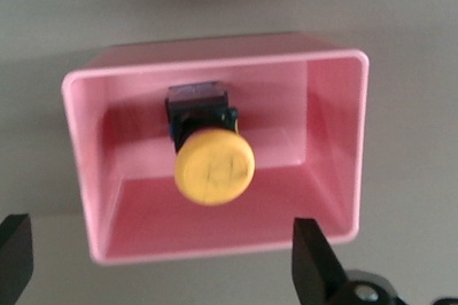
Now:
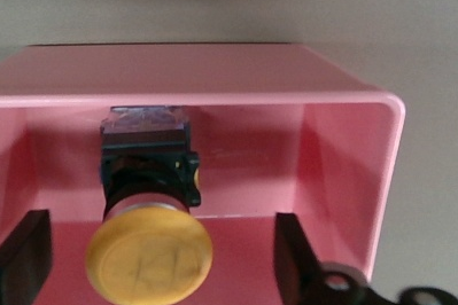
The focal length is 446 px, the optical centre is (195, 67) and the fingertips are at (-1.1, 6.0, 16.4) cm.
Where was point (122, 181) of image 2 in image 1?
[188, 127]
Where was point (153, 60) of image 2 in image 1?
[200, 47]
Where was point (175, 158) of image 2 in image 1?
[221, 112]
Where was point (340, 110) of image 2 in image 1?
[330, 72]
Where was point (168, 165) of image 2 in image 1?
[217, 116]
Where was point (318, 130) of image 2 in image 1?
[318, 94]
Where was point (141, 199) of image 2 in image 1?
[205, 129]
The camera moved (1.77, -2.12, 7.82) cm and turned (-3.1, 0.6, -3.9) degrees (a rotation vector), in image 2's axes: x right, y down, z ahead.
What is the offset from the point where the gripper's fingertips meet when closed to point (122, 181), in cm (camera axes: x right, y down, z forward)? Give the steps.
In image 1: (188, 127)
Lens distortion: small
Corrected for the turn = (188, 127) rotated by (3.1, -0.6, 3.9) degrees = (180, 102)
Disparity in y = 102 - 181 = -79 px
Pixels from centre = 102 - 67 = 35 px
Depth = (focal length * move down - pixels from centre * move ahead) / disparity = (446 * (-2.12) - 35 * 7.82) / (-79) = (-945.52 - 273.7) / (-79) = -1219.22 / (-79) = 15.4 cm
Right of the camera = (x - centre x) * depth / focal length = (122 - 195) * 15.4 / 446 = -2.5 cm
Down from the camera = (y - centre y) * depth / focal length = (181 - 67) * 15.4 / 446 = 3.9 cm
Offset = (right, down, depth) - fingertips = (-2.5, 3.9, 15.4) - (-1.1, 6.0, 16.4) = (-1.4, -2.1, -1.0) cm
Would closing now pinch that exact spot? no
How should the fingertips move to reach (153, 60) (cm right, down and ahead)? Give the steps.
In image 1: (200, 47)
Lens distortion: small
Corrected for the turn = (200, 47) rotated by (3.1, -0.6, 3.9) degrees = (198, 23)
Disparity in x = 198 - 153 = 45 px
Pixels from centre = 198 - 195 = 3 px
Depth = (focal length * move right - pixels from centre * move ahead) / disparity = (446 * 1.77 - 3 * 7.82) / 45 = (789.42 - 23.46) / 45 = 765.96 / 45 = 17.0 cm
Right of the camera = (x - centre x) * depth / focal length = (153 - 195) * 17.0 / 446 = -1.6 cm
Down from the camera = (y - centre y) * depth / focal length = (60 - 67) * 17.0 / 446 = -0.3 cm
Offset = (right, down, depth) - fingertips = (-1.6, -0.3, 17.0) - (-1.1, 6.0, 16.4) = (-0.5, -6.3, 0.6) cm
Would closing now pinch that exact spot? no
